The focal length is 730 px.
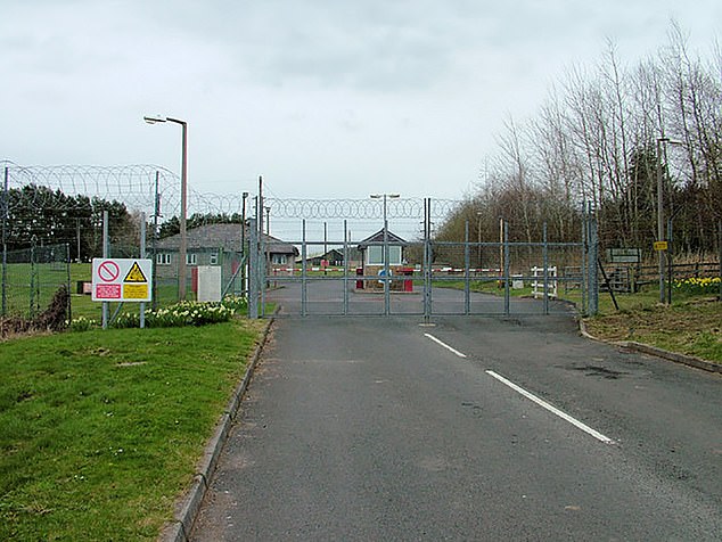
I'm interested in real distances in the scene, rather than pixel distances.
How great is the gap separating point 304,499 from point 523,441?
9.36 ft

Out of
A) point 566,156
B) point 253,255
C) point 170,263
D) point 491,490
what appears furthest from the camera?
point 566,156

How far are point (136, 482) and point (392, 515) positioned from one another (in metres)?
1.98

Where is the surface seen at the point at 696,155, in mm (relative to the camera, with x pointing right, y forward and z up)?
(14861, 32188, 5122)

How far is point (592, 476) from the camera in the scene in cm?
640

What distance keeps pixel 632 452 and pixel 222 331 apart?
10.8 meters

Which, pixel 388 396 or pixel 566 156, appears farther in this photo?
pixel 566 156

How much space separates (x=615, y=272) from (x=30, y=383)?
99.4 ft

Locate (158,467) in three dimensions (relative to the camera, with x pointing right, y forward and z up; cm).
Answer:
(-167, 598, -162)

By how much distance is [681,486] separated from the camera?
241 inches

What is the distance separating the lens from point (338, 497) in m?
5.82

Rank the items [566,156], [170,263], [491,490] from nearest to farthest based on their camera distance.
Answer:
[491,490]
[170,263]
[566,156]

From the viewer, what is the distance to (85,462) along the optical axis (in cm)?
599

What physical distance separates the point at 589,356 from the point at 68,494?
11.4 meters

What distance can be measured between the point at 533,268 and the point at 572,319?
29.8 ft

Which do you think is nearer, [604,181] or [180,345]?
[180,345]

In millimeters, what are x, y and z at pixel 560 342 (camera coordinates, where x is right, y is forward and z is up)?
(4682, 17016, -1667)

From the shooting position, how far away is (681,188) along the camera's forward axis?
4116 centimetres

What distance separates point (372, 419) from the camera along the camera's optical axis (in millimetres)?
8695

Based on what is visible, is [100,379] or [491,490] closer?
[491,490]

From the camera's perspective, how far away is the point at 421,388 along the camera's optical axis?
10.8 metres

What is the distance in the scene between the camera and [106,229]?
16.5 metres

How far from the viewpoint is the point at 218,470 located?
659 centimetres
